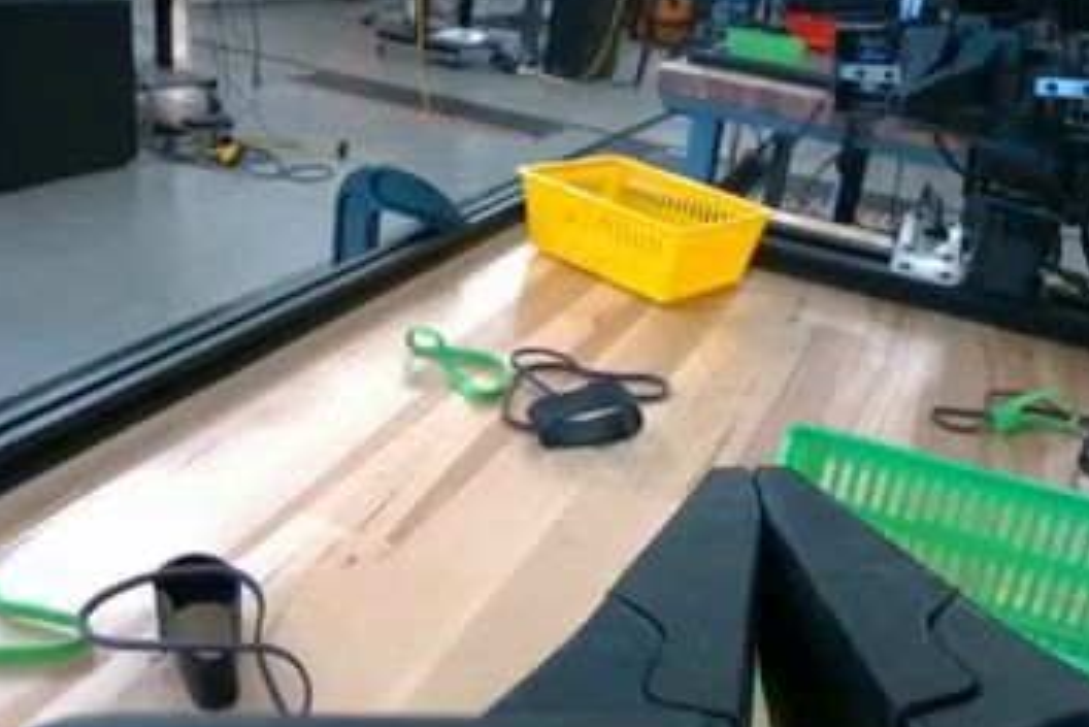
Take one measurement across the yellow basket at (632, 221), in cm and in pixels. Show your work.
Physical size ≈ 16.1 cm
Opposite edges: (524, 186), (742, 265)
Size in the image = √((742 − 524)² + (265 − 186)²) = 232 px
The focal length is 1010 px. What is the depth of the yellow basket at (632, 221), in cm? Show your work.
Depth = focal length × physical size ÷ size in the image = 1010 × 16.1 ÷ 232 = 70.1 cm
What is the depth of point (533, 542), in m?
0.397
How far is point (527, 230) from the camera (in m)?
0.755
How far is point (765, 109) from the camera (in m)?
1.784
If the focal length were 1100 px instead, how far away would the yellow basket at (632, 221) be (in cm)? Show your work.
Depth = focal length × physical size ÷ size in the image = 1100 × 16.1 ÷ 232 = 76.3 cm
